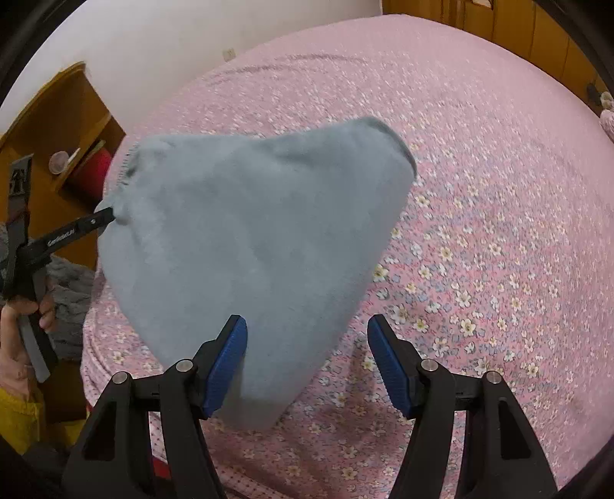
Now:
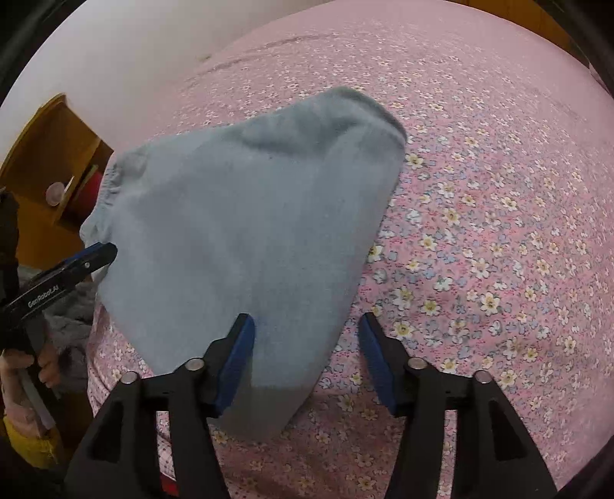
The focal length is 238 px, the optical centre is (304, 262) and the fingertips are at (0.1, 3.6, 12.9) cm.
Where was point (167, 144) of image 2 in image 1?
[194, 140]
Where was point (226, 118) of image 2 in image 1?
[255, 126]
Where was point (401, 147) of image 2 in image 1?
[413, 187]
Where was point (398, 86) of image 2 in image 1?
[417, 127]
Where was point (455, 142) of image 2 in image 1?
[459, 189]
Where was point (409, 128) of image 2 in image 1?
[421, 171]
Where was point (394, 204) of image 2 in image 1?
[400, 236]
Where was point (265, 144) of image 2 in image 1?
[293, 160]
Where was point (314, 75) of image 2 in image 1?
[341, 100]
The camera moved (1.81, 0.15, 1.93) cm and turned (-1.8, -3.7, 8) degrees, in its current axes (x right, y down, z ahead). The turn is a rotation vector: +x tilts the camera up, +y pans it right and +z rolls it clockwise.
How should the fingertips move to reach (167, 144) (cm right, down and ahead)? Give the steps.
In image 1: (194, 140)
Lens distortion: too large to triangulate
Depth by eye ≈ 18.9 cm
Right of the camera ≈ -13.8 cm
Down from the camera ≈ -11.8 cm
From the fingertips = (right, down, depth) − fingertips = (-13.8, -11.8, 18.9) − (0.1, 3.6, 12.9) = (-13.9, -15.4, 6.0) cm
Between the fingers? no
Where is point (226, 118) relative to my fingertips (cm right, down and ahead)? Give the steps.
In image 1: (255, 126)
Lens distortion: too large to triangulate
Depth by eye ≈ 18.4 cm
Right of the camera ≈ -7.3 cm
Down from the camera ≈ -13.5 cm
From the fingertips = (right, down, depth) − fingertips = (-7.3, -13.5, 18.4) − (0.1, 3.6, 12.9) = (-7.4, -17.1, 5.5) cm
Between the fingers? no
